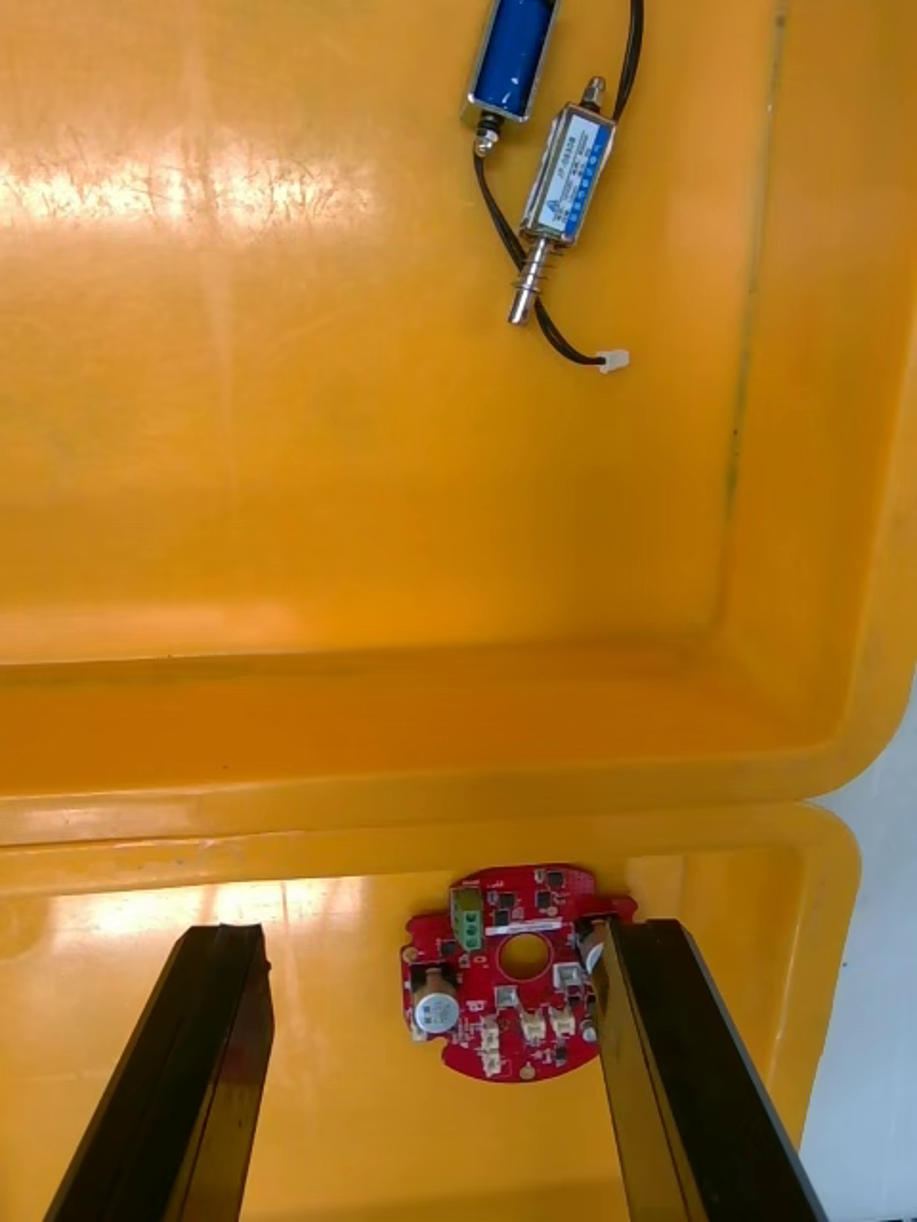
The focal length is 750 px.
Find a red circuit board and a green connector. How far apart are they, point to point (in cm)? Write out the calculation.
Red circuit board: pixel (497, 1024), depth ≈ 27.9 cm
Green connector: pixel (467, 909), depth ≈ 26.8 cm
Difference in the image plane ≈ 4.9 cm
Depth difference = 27.9 - 26.8 = 1.1 cm
Straight-line distance = sqrt(difference in the image plane^2 + depth difference^2) = sqrt(4.9^2 + 1.1^2) = 5.0 cm
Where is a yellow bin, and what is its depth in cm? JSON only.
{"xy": [287, 548], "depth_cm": 23.0}
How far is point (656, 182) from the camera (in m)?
0.20
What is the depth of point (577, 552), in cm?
23.7
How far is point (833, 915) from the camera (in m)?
0.21
